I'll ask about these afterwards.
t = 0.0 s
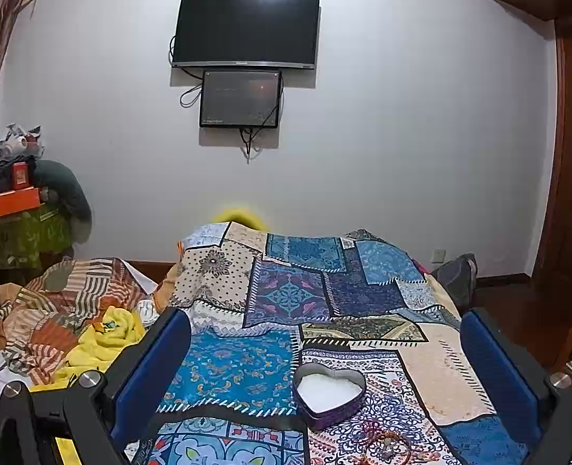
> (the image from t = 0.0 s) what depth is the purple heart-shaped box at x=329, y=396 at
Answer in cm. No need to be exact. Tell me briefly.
It's roughly 39 cm from the lens.
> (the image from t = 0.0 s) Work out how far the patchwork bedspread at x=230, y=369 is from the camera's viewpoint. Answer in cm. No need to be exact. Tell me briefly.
I'd estimate 46 cm.
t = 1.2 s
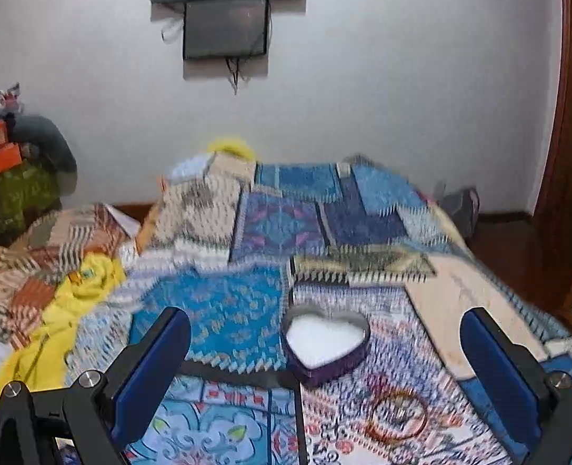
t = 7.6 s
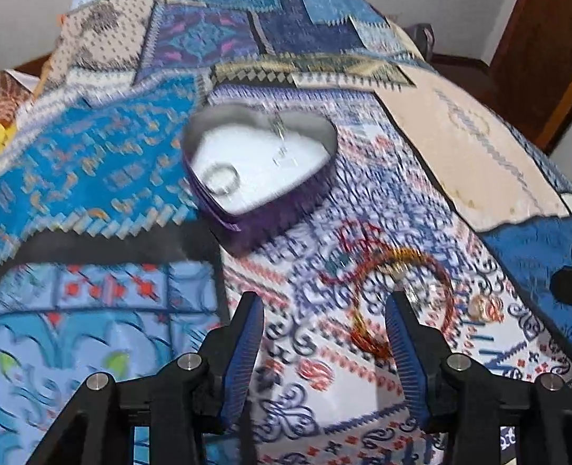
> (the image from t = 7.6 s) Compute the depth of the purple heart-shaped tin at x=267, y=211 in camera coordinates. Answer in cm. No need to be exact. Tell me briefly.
Around 17 cm.
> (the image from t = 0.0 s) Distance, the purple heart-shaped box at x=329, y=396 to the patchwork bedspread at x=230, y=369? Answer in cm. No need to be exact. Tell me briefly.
I get 16 cm.
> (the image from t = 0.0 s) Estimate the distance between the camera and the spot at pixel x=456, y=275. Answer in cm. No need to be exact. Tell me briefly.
That's 163 cm.
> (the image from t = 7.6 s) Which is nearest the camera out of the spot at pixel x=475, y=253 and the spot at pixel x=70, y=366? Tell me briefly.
The spot at pixel x=70, y=366, by the look of it.
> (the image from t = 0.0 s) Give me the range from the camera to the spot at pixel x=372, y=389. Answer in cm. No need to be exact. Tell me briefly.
43 cm, roughly.
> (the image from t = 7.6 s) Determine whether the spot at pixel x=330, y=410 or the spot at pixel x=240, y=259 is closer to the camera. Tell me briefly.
It's the spot at pixel x=330, y=410.
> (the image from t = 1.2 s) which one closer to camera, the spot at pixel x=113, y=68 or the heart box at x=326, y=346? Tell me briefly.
Pretty sure it's the heart box at x=326, y=346.
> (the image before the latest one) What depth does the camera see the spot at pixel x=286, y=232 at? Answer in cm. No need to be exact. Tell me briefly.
Estimated at 73 cm.
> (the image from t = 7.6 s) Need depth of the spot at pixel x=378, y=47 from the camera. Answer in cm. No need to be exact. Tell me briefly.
54 cm from the camera.
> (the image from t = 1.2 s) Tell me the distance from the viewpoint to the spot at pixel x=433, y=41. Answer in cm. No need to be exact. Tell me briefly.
137 cm, roughly.
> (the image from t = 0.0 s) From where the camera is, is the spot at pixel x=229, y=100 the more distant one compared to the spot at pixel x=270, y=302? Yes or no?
yes
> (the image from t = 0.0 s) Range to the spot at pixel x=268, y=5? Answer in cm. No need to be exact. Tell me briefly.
Close to 135 cm.
